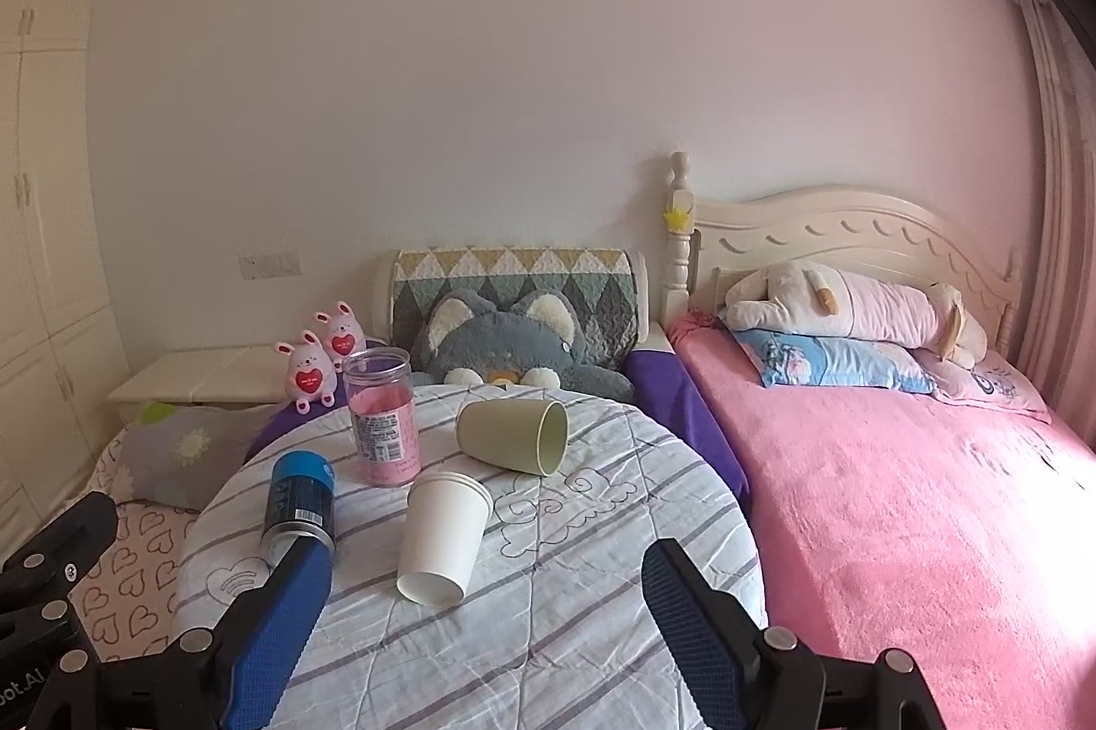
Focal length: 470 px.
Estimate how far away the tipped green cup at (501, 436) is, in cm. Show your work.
Actual span ≈ 12.3 cm
Endpoints: (456, 435), (567, 438)
Apparent span = sqrt((567 - 456)^2 + (438 - 435)^2) = 111 px
Depth = focal length * actual span / apparent span = 470 * 12.3 / 111 = 52.1 cm
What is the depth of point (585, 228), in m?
1.309
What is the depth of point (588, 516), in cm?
43.9
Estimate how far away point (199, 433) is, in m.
1.148
